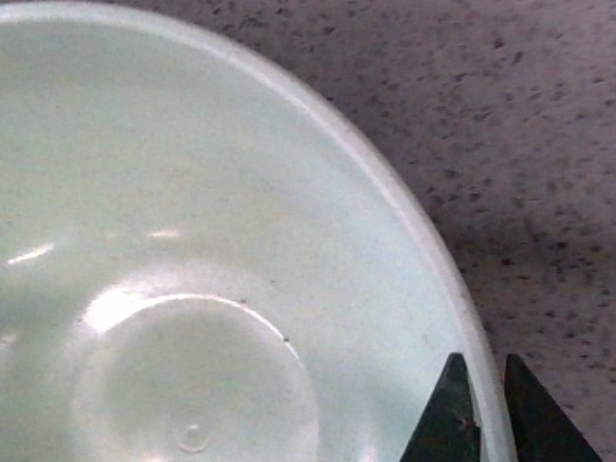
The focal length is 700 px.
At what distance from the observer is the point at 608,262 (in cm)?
14.9

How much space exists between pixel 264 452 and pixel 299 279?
35 millimetres

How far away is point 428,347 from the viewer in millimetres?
116

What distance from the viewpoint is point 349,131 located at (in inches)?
3.23

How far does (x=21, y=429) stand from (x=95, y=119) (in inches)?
2.62

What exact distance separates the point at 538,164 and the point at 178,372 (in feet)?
0.29

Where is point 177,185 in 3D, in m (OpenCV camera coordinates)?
(-0.024, -0.008, 0.134)

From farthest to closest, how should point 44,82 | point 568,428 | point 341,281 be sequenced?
point 341,281, point 44,82, point 568,428

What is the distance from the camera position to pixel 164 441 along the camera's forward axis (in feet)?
0.47

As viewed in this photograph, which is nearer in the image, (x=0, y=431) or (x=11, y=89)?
(x=11, y=89)

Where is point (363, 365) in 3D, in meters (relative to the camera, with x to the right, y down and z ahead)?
(0.011, 0.026, 0.134)

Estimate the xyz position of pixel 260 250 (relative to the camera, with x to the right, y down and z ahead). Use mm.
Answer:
(-9, 4, 138)

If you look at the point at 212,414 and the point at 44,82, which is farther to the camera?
the point at 212,414

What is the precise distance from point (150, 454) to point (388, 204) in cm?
8.8

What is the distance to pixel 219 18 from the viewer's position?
0.539 feet

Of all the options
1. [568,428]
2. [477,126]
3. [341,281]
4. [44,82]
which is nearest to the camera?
[568,428]

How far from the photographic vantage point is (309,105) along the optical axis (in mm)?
83

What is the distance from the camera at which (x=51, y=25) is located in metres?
0.09

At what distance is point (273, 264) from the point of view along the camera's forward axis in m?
0.14

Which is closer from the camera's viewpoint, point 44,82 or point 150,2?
point 44,82

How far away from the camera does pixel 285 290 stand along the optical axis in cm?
14.0

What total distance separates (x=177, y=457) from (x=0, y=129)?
7.0 centimetres
